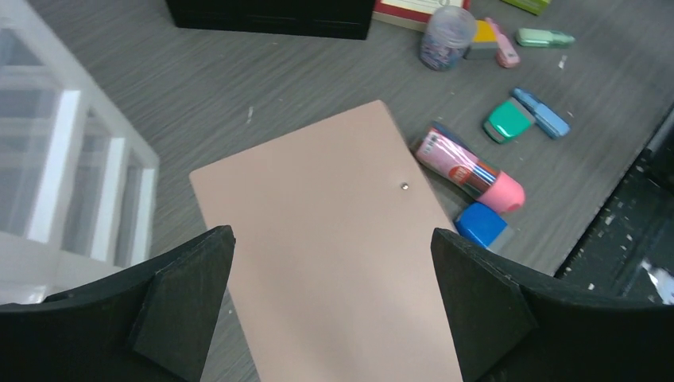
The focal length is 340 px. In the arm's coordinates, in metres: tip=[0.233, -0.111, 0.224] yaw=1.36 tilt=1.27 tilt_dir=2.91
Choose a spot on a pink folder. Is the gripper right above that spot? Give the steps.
Pink folder: pixel (321, 196)
Where the gripper would land: (317, 291)
Error right in the picture ≈ 0.001 m
Error up in the picture ≈ 0.098 m
Picture right, in the arm's axes = (cos(yaw), sin(yaw)) = (cos(1.36), sin(1.36)) = (0.209, 0.978)
Picture up, in the arm's axes = (-sin(yaw), cos(yaw)) = (-0.978, 0.209)
Move = error right × picture right + error up × picture up = 0.001 × (0.209, 0.978) + 0.098 × (-0.978, 0.209) = (-0.096, 0.021) m
Goal = tip + move = (0.233, -0.111) + (-0.096, 0.021) = (0.137, -0.090) m
Length of the move = √((-0.096)² + 0.021²) = 0.098 m
Lined up (within 0.02 m)? 0.098 ≥ 0.02, so no
